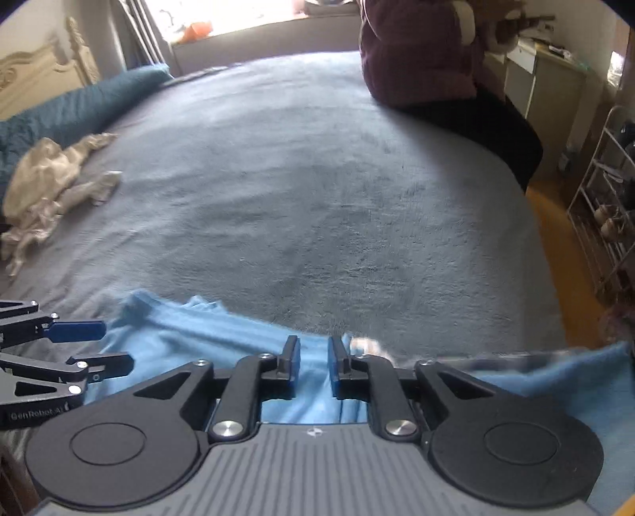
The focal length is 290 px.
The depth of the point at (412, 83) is 0.585 meters.
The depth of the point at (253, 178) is 0.516 meters.
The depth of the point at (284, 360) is 0.097 meters.
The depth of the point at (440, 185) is 0.457 meters.
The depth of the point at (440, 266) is 0.362 meters.
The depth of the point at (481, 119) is 0.537 meters.
